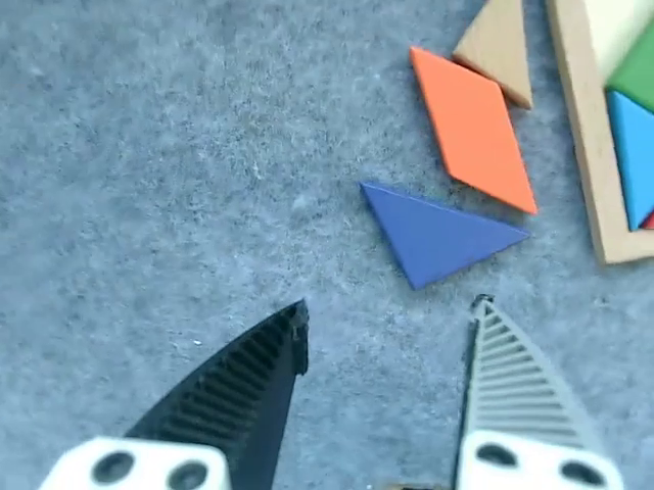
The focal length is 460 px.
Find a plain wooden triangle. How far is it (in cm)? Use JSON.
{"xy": [492, 48], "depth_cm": 16.1}
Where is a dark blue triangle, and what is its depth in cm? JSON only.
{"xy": [436, 240], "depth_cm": 17.2}
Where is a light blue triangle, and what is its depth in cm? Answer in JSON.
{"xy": [632, 121], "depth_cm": 15.7}
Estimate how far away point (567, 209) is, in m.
0.17
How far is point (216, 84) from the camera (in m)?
0.19
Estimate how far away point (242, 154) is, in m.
0.19
